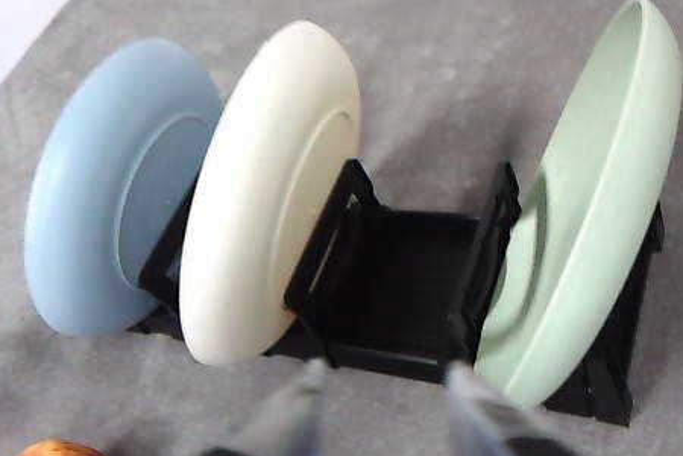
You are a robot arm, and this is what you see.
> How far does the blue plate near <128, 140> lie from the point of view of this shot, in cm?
38.0
